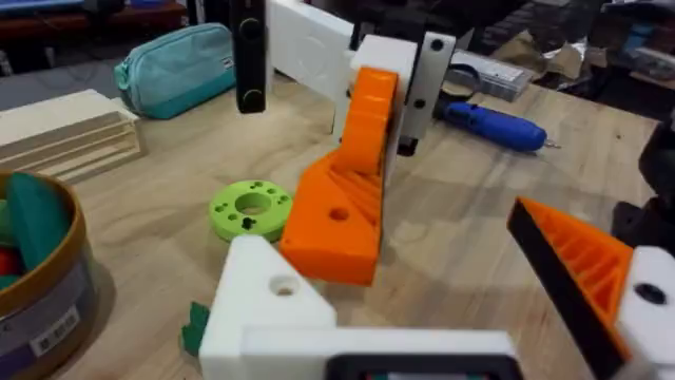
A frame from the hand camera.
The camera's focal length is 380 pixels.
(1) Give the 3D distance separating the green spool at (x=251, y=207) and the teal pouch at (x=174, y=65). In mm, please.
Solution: approximately 284 mm
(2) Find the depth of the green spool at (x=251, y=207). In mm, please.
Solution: approximately 426 mm
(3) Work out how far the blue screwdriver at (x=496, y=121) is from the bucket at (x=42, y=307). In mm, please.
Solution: approximately 585 mm
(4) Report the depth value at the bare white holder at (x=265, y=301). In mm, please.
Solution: approximately 106 mm
